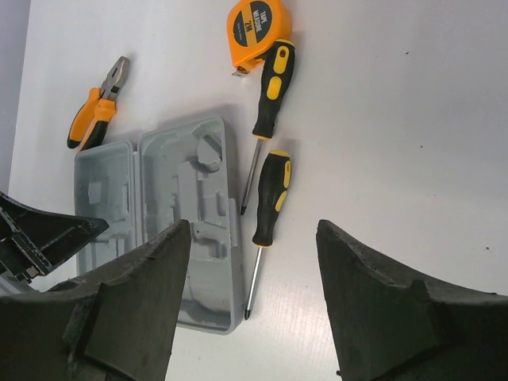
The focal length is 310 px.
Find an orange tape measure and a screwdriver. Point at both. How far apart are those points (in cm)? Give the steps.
Orange tape measure: at (258, 23), depth ≈ 27.1 cm
Screwdriver: at (275, 171), depth ≈ 24.9 cm
Gap across the image ≈ 13.2 cm
Depth gap = 27.1 − 24.9 = 2.2 cm
Distance = √(gap across the image² + depth gap²) = √(13.2² + 2.2²) = 13.4 cm
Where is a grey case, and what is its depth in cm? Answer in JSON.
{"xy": [178, 176], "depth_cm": 32.5}
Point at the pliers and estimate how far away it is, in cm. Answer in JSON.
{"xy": [89, 126], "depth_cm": 41.8}
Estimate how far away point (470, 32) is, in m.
0.207
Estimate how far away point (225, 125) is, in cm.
29.3
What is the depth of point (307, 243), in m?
0.261
